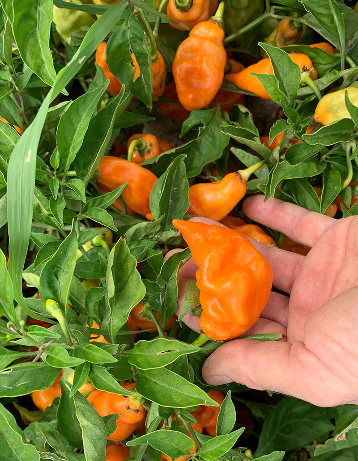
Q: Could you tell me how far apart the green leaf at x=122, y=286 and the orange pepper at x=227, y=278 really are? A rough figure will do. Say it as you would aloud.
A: Seven centimetres.
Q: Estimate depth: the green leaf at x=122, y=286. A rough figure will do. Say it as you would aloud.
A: Thirty centimetres.
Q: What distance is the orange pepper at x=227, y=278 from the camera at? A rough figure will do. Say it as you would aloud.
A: Thirty-four centimetres.
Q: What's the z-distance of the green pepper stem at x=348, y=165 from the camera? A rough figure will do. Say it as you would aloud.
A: Thirty-six centimetres.
